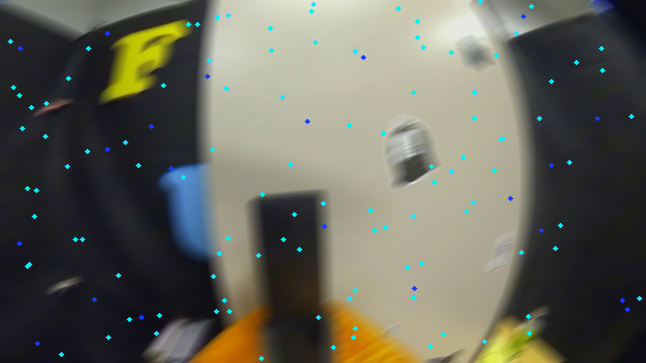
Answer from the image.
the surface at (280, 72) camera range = 0.147 m
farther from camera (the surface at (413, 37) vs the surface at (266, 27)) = The surface at (413, 37)
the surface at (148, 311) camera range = 0.582 m
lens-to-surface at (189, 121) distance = 0.623 m
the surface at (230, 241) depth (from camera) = 0.137 m
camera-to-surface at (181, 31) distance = 0.590 m
